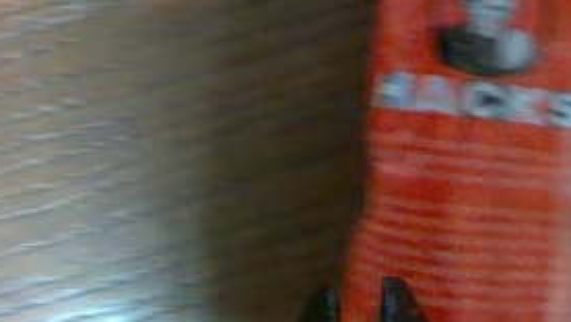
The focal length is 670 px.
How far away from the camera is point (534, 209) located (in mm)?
93

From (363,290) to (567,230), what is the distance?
0.030 metres

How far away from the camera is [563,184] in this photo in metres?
0.093

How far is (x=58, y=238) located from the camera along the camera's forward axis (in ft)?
0.437

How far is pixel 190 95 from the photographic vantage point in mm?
132

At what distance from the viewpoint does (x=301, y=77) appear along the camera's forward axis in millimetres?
131

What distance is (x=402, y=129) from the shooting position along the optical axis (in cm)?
9.4

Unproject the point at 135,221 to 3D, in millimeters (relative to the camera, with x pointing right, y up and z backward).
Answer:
(-28, -11, -133)

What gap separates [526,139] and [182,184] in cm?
6.8

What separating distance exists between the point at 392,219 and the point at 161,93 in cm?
5.7

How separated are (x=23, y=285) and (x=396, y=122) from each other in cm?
8.1

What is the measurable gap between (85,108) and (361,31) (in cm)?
5.6

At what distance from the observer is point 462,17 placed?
0.092 metres

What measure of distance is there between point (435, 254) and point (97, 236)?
0.069m

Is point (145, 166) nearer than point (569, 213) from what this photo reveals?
No

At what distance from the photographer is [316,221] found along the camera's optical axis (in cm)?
13.3

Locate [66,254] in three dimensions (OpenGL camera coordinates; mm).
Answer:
(-41, -17, -133)

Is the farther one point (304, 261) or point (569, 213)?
point (304, 261)

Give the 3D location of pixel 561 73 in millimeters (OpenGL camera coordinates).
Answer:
(40, 12, -92)

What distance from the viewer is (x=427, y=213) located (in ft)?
0.308
